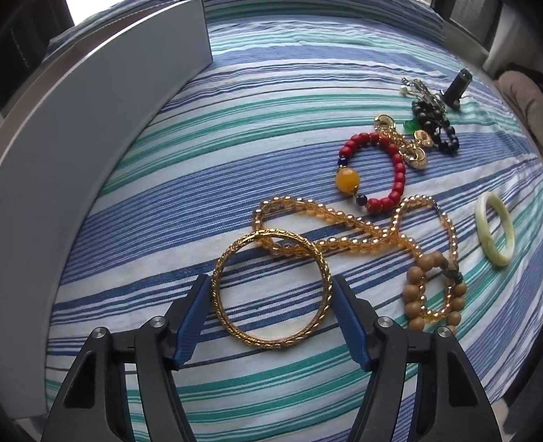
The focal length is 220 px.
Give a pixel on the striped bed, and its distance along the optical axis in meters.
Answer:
(272,130), 0.166 meters

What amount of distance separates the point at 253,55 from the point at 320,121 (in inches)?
6.00

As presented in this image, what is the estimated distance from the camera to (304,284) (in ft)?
0.400

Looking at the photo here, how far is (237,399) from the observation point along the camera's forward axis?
3.71 inches

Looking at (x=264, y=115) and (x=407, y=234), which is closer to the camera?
(x=407, y=234)

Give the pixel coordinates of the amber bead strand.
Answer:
(342,219)

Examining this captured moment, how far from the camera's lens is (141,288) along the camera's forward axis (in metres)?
0.118

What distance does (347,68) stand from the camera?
0.214 m

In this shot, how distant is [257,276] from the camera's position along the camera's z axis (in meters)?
0.123

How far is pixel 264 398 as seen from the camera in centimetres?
9.5

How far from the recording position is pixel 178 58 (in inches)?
6.42

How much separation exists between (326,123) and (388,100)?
4.01 inches

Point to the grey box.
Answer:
(79, 148)

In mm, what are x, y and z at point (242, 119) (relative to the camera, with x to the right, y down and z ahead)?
(-25, -88, 171)

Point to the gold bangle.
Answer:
[272, 289]

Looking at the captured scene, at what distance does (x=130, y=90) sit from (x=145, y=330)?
0.183 meters

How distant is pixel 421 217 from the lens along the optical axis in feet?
0.454

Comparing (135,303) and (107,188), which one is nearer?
(135,303)

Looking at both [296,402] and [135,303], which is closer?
[296,402]

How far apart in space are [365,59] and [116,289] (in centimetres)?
39.2

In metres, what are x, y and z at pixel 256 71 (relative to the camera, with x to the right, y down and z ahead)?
(-0.017, -0.170, 0.204)
